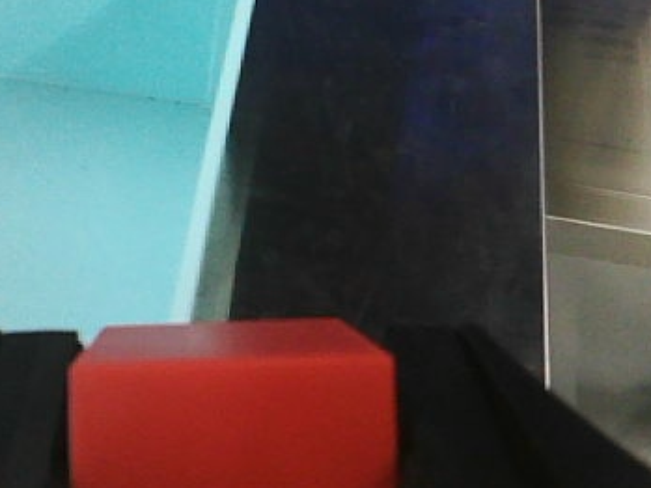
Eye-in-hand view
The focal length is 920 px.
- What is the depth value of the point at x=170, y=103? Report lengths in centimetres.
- 33.5 centimetres
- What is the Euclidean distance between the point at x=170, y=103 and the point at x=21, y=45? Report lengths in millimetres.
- 58 millimetres
